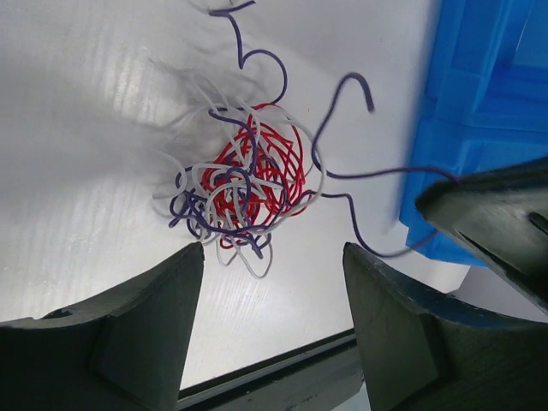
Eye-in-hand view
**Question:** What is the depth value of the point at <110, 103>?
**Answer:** 14.9cm

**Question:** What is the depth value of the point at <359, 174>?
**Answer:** 30.5cm

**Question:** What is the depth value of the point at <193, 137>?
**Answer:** 18.2cm

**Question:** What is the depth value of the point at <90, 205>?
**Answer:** 16.2cm

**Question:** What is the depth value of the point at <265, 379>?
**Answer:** 35.6cm

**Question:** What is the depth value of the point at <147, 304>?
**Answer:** 8.5cm

